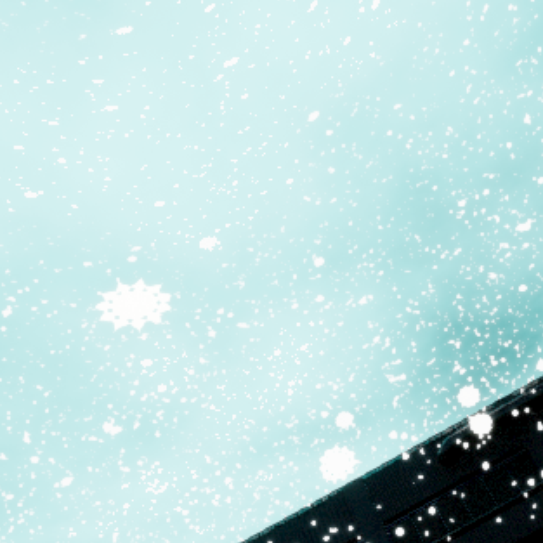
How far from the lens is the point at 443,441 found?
76.2 ft

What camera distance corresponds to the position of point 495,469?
2232cm

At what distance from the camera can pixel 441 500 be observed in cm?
2251

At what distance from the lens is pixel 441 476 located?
2306 cm

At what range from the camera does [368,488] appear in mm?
24146

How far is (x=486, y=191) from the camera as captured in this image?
921 cm

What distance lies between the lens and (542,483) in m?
21.0
